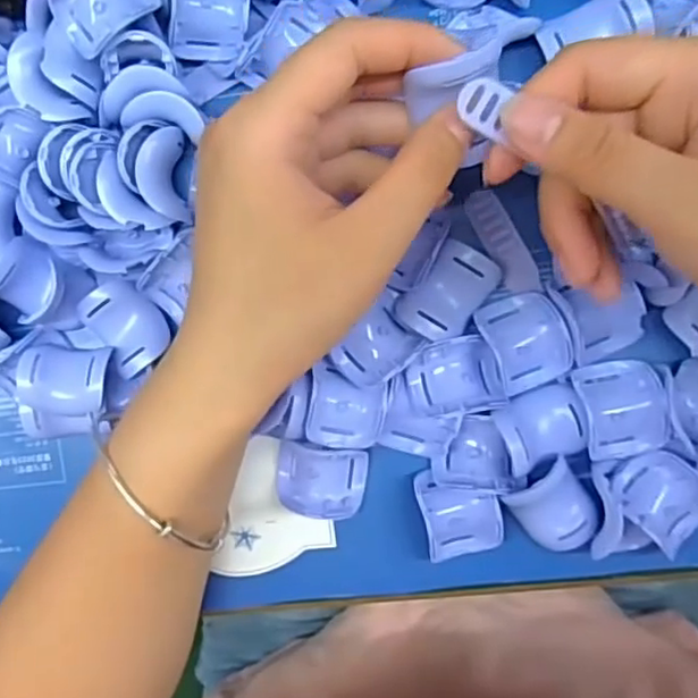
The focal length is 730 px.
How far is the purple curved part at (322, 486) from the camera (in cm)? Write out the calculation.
Edge pixels: (276, 476), (365, 488)
True size ≈ 3.8 cm
Size in pixels = sqrt((365 - 276)^2 + (488 - 476)^2) = 90 px
Depth = focal length * true size / size in pixels = 730 * 3.8 / 90 = 30.8 cm
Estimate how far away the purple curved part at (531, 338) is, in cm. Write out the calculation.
Edge pixels: (502, 294), (541, 386)
True size ≈ 4.0 cm
Size in pixels = sqrt((541 - 502)^2 + (386 - 294)^2) = 100 px
Depth = focal length * true size / size in pixels = 730 * 4.0 / 100 = 29.2 cm
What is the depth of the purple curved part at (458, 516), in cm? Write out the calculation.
Edge pixels: (427, 470), (449, 560)
True size ≈ 3.8 cm
Size in pixels = sqrt((449 - 427)^2 + (560 - 470)^2) = 93 px
Depth = focal length * true size / size in pixels = 730 * 3.8 / 93 = 29.8 cm
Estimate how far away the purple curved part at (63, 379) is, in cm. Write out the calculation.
Edge pixels: (14, 378), (105, 378)
True size ≈ 3.9 cm
Size in pixels = 105 - 14 = 91 px
Depth = focal length * true size / size in pixels = 730 * 3.9 / 91 = 31.3 cm
